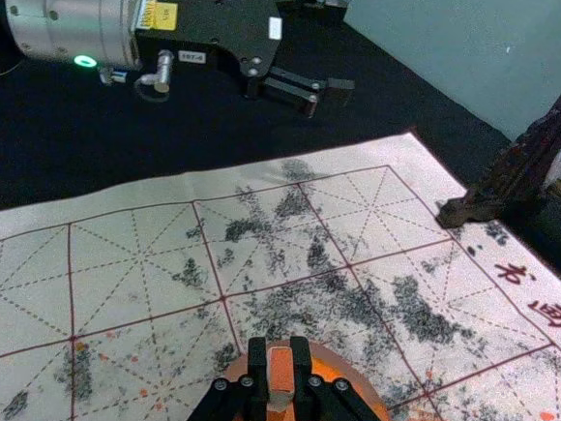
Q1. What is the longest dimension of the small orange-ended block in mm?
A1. 25

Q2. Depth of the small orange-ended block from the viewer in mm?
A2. 140

